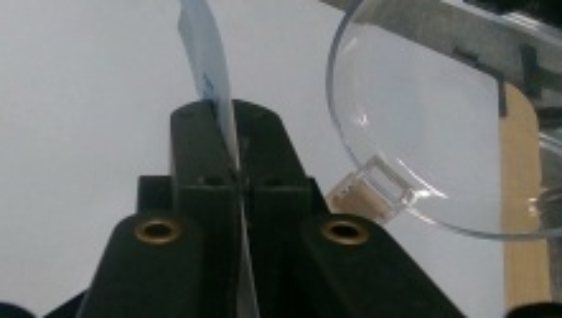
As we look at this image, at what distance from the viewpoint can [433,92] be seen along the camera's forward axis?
0.38m

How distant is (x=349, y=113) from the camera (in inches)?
6.44

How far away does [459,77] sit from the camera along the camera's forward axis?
0.40 meters

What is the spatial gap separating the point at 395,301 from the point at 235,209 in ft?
0.10

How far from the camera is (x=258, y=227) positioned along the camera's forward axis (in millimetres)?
91

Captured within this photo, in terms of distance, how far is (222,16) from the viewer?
0.34 metres

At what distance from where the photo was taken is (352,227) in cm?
8.2

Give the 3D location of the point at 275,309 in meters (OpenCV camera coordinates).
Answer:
(-0.001, 0.024, 0.090)

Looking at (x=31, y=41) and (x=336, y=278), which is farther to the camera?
(x=31, y=41)

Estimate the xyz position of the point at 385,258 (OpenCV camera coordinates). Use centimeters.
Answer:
(1.3, 1.3, 7.6)

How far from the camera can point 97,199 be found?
0.25 m

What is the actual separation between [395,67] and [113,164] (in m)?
0.20

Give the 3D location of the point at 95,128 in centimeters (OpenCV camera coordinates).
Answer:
(-9.2, -1.5, 26.4)

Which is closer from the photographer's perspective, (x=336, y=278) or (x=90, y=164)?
(x=336, y=278)

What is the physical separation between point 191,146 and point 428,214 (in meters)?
0.09

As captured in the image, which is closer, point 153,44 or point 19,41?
point 19,41

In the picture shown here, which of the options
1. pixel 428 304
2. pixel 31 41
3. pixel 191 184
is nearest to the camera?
pixel 428 304

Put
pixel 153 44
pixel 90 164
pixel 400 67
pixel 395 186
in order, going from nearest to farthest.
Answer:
pixel 395 186, pixel 90 164, pixel 153 44, pixel 400 67

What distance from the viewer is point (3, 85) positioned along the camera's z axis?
255 mm

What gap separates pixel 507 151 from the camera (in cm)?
38.4

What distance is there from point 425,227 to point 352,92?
6.93 inches

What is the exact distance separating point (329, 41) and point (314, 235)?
0.30 meters
